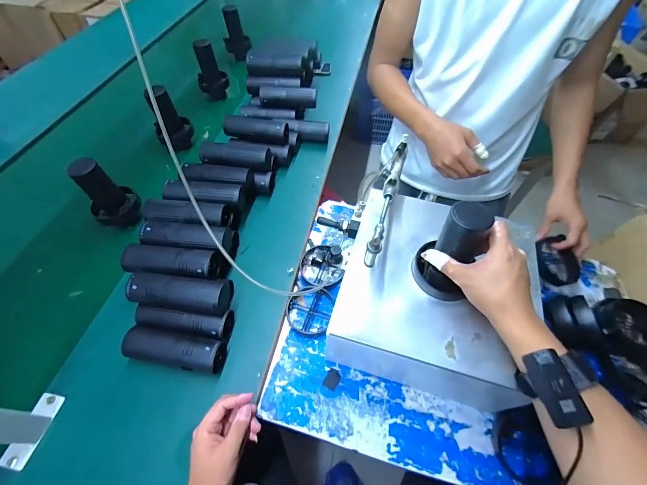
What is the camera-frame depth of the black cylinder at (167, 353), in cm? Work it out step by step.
Opposite edges: (122, 339), (225, 359)
Real span across the view ≈ 18.1 cm
Span in the image = √((225 − 122)² + (359 − 339)²) = 105 px
Focal length ≈ 310 px
Depth = focal length × real span ÷ span in the image = 310 × 18.1 ÷ 105 = 53.4 cm
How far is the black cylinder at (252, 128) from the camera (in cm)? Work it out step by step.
Opposite edges: (223, 125), (288, 134)
Real span across the view ≈ 17.4 cm
Span in the image = √((288 − 223)² + (134 − 125)²) = 66 px
Depth = focal length × real span ÷ span in the image = 310 × 17.4 ÷ 66 = 81.7 cm
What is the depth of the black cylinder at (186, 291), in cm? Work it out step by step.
Opposite edges: (125, 289), (232, 298)
Real span across the view ≈ 18.4 cm
Span in the image = √((232 − 125)² + (298 − 289)²) = 107 px
Depth = focal length × real span ÷ span in the image = 310 × 18.4 ÷ 107 = 53.3 cm
